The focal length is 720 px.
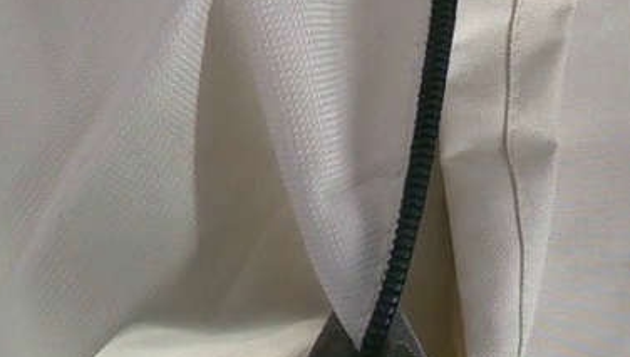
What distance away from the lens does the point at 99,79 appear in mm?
186

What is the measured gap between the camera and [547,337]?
9.64 inches

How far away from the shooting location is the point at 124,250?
189 millimetres

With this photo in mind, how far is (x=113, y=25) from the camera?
18.4 centimetres

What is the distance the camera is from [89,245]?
18.7cm

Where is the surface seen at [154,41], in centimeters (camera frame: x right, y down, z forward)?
(-3.6, -3.2, 17.7)

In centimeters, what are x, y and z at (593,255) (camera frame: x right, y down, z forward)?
(9.7, 2.6, 24.1)

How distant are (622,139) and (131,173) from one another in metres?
0.15

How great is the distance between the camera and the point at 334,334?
0.408ft

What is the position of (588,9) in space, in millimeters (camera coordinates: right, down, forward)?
(85, -52, 220)

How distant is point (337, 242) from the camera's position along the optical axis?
0.13 meters

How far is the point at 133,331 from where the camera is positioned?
0.19m

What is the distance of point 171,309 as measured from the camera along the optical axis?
196 mm
